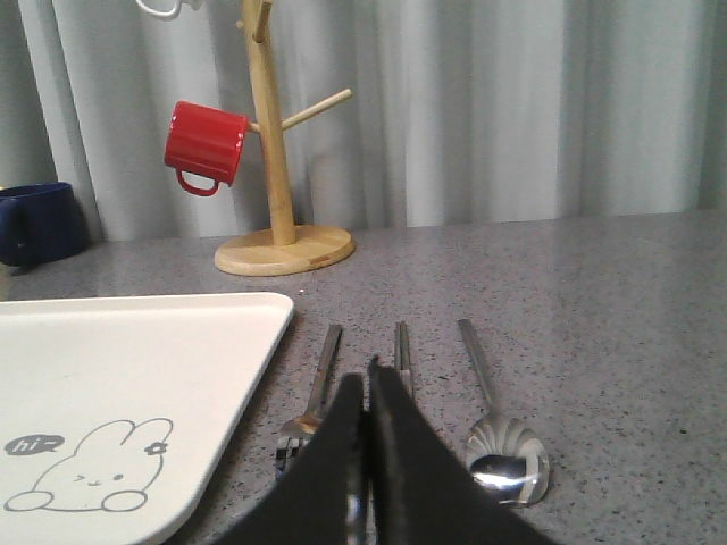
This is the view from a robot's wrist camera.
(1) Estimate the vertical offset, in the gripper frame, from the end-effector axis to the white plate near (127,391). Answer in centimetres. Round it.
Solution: Move 13 centimetres down.
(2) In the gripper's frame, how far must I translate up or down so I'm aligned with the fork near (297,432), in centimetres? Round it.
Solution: It's 10 centimetres down.
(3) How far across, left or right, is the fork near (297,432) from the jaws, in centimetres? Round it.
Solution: Estimate: 3 centimetres to the left.
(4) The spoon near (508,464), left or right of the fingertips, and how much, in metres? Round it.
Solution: It's 0.06 metres to the right.
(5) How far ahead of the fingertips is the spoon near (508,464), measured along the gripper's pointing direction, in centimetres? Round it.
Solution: It's 10 centimetres.
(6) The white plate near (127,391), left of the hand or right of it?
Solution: Going by the photo, left.
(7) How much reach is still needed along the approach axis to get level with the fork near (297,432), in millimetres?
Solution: 128 millimetres.
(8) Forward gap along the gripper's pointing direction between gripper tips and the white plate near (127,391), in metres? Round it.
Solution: 0.20 metres forward.
